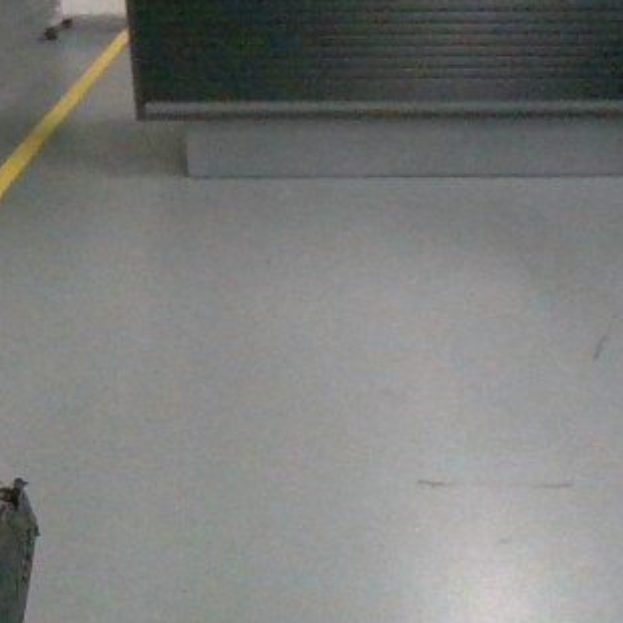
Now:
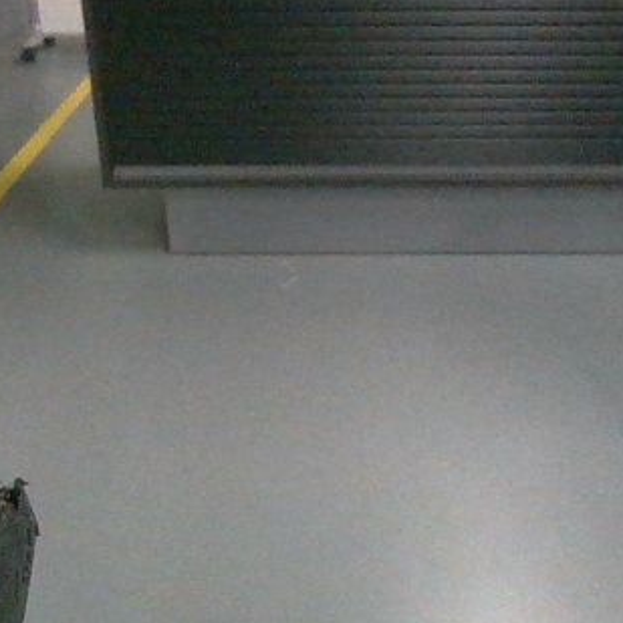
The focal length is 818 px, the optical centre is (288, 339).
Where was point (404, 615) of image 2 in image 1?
[377, 453]
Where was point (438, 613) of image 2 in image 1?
[405, 452]
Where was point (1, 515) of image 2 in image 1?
on the gripper
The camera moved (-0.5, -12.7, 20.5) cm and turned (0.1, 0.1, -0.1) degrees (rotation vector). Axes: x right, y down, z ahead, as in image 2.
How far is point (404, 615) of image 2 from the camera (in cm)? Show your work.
Match in image 1: (377, 453)
Lens distortion: small
With the camera's turn undone = (377, 453) rotated by (-0.1, -0.1, 0.1) degrees = (375, 455)
Parallax in y = 455 - 615 = -160 px
Pixels from centre = 455 - 339 = 116 px
Depth = (focal length * move down - pixels from centre * move ahead) / parallax = (818 * (-12.7) - 116 * 20.5) / (-160) = (-10388.6 - 2378) / (-160) = -12766.6 / (-160) = 79.8 cm
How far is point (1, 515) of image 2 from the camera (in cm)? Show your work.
Match in image 1: it moves with the camera, so can't triangulate
Estimated depth: about 9.1 cm
